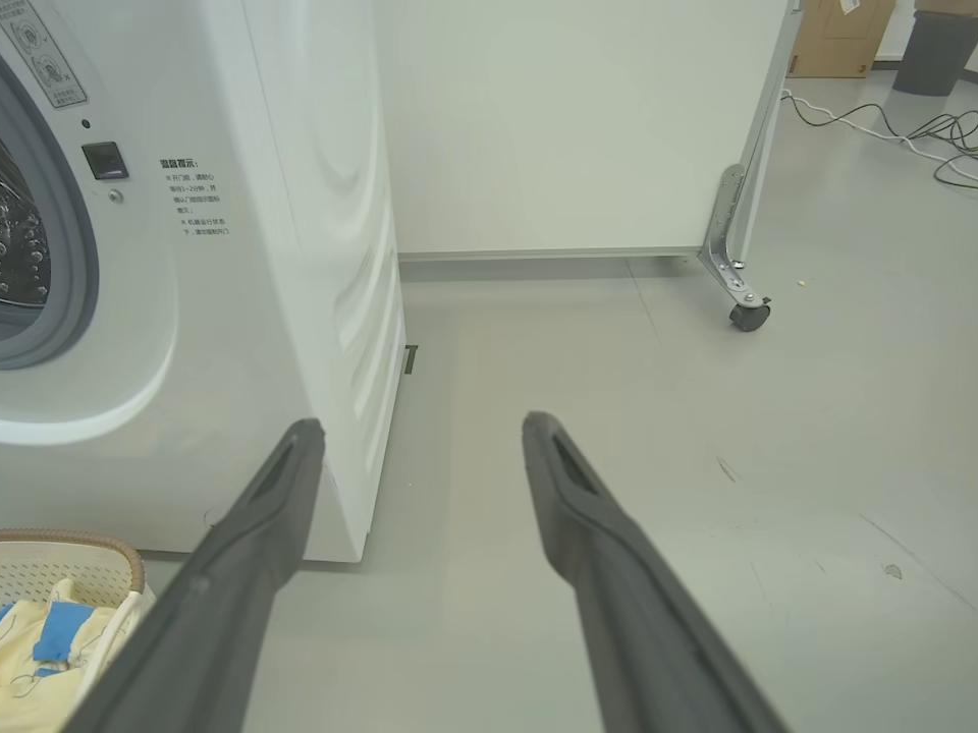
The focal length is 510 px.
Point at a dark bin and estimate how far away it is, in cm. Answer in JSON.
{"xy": [943, 37], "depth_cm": 185.6}
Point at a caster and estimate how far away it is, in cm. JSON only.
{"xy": [749, 317], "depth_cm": 85.6}
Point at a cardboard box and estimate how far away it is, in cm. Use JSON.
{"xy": [821, 52], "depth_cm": 216.2}
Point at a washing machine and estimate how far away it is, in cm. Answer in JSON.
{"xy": [88, 261], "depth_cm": 35.4}
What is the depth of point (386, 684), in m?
0.494
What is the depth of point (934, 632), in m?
0.483
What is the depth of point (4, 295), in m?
0.441
